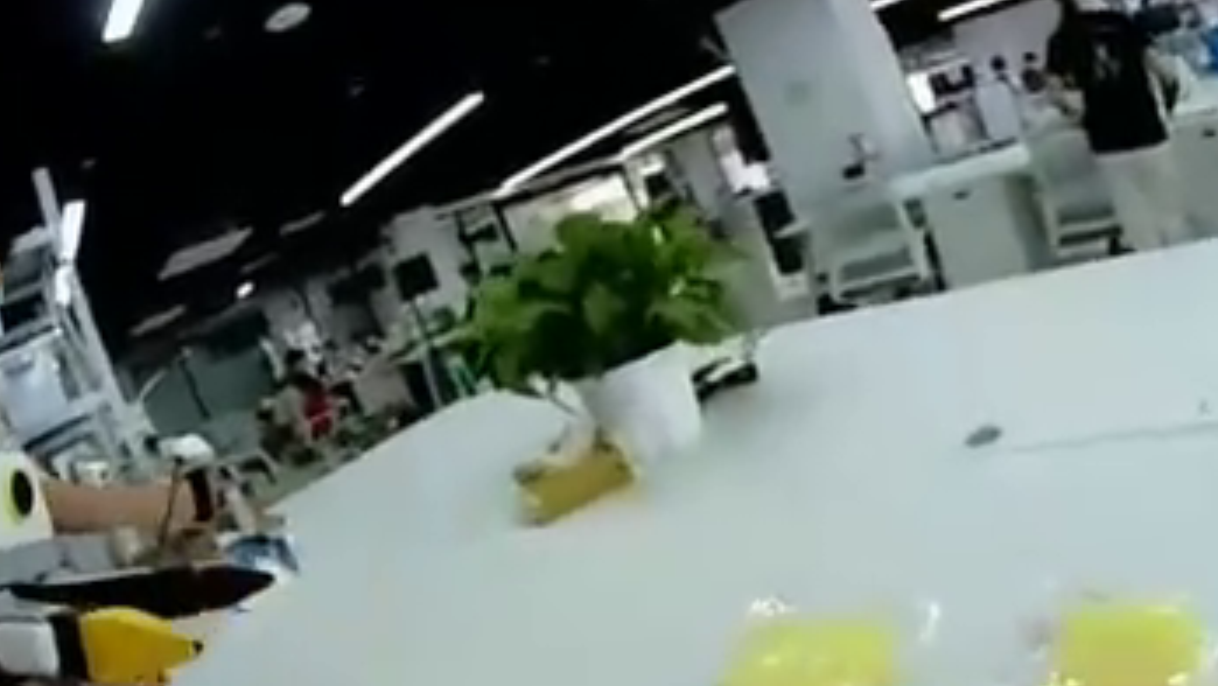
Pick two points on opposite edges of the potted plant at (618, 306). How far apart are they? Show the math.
True span: about 27.9 cm
Edge pixels: (564, 402), (672, 214)
Span in the image = sqrt((672 - 564)^2 + (402 - 214)^2) = 217 px
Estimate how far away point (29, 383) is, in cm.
185.1
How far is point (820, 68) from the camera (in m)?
5.19
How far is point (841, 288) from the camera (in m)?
3.50
